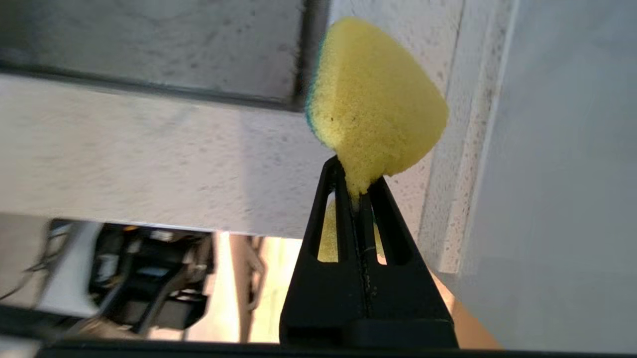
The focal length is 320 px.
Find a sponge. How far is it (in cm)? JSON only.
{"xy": [374, 106], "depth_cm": 10.9}
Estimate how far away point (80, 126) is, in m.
0.235
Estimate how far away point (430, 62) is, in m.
0.256
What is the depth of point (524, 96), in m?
0.199
